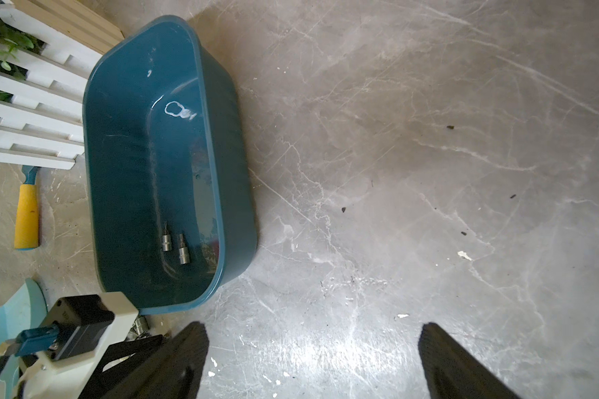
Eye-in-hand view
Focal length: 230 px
(1) how far is the dark teal storage box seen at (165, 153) in front of gripper along the direction its pointing
(Unit: inches)
Solution: 8.8
(2) How far is the dark teal storage box laterally from where the fingertips are, in inches?
Solution: left: 7.2
